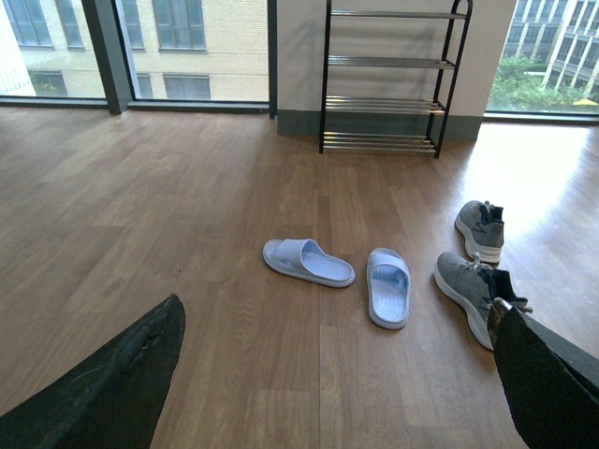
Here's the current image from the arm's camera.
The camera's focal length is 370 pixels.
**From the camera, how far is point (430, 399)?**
613 millimetres

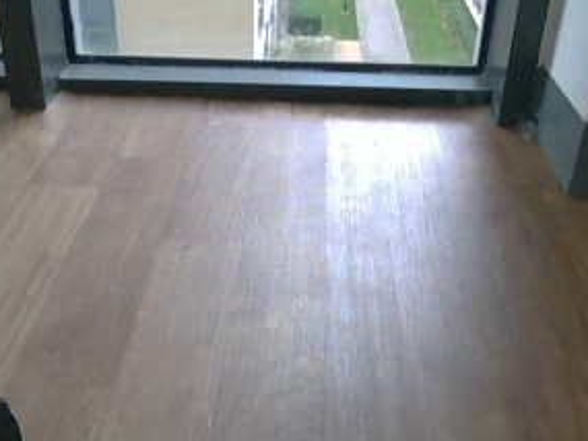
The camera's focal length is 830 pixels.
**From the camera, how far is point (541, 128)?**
1375 millimetres

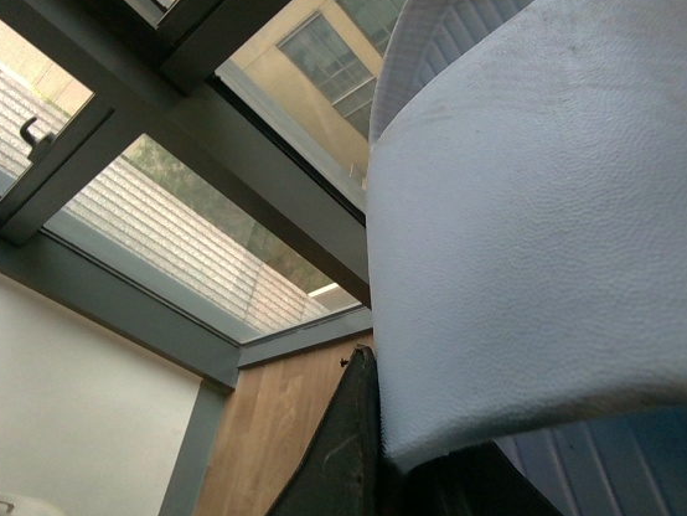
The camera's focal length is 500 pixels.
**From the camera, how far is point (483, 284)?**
68 millimetres

